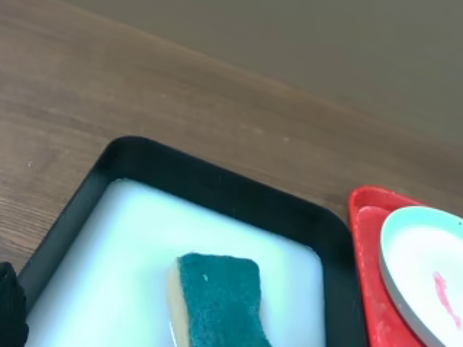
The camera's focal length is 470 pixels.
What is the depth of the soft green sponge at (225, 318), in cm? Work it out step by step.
Actual span ≈ 3.7 cm
Opposite edges: (173, 328), (259, 313)
Span in pixels = √((259 - 173)² + (328 - 313)²) = 87 px
Depth = focal length · actual span / span in pixels = 470 · 3.7 / 87 = 20.0 cm
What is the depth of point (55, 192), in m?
0.318
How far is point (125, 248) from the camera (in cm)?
29.8
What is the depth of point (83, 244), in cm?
28.9
